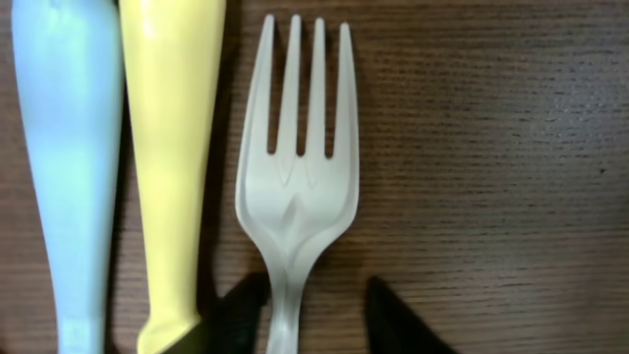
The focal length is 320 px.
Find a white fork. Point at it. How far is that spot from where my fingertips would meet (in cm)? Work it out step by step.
Where the fingertips would meet: at (311, 290), depth ≈ 9.5 cm
White fork: at (296, 191), depth ≈ 7.8 cm
Forward = object depth - fingertip depth = 7.8 - 9.5 = -1.7 cm
Right of the fingertips ≈ -0.4 cm
Down from the fingertips ≈ -3.0 cm
Total distance = √(forward² + right² + down²) = √((-1.7)² + (-0.4)² + (-3.0)²) = 3.5 cm
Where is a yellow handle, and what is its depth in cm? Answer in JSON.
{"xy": [171, 28], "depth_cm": 6.6}
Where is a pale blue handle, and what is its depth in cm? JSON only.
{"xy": [66, 32], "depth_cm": 6.5}
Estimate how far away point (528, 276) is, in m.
0.10
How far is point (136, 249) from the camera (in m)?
0.09
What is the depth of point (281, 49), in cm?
7.7
